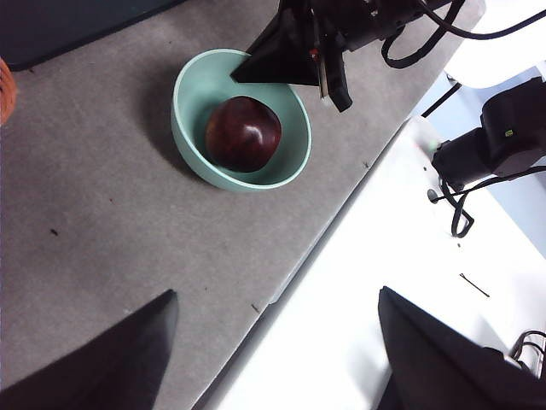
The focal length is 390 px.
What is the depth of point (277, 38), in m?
0.308
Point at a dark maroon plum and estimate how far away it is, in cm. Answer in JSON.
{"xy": [243, 127], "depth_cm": 30.0}
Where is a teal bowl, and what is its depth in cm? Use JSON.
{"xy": [203, 85], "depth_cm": 33.0}
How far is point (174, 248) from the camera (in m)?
0.300
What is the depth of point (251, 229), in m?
0.342
